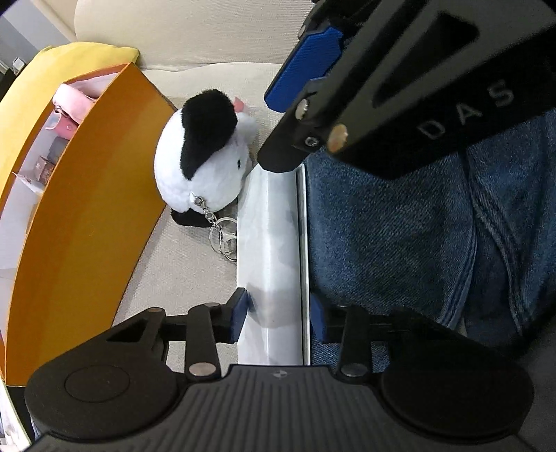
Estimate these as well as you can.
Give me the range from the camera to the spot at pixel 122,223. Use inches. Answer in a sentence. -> The camera is separated from the spot at pixel 122,223 by 8.3 inches.
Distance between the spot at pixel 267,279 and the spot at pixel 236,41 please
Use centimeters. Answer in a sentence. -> Measured in 3D, the distance from the spot at pixel 267,279 to the spot at pixel 236,41 is 33.8 centimeters.
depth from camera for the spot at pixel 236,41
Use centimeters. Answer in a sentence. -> The z-distance from the camera to the spot at pixel 236,41 is 29.2 centimeters.
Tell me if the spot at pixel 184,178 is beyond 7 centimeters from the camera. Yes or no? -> yes
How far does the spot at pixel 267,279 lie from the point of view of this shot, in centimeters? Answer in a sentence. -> The distance from the camera to the spot at pixel 267,279 is 15.0 centimeters.
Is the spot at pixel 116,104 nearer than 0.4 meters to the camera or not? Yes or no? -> yes
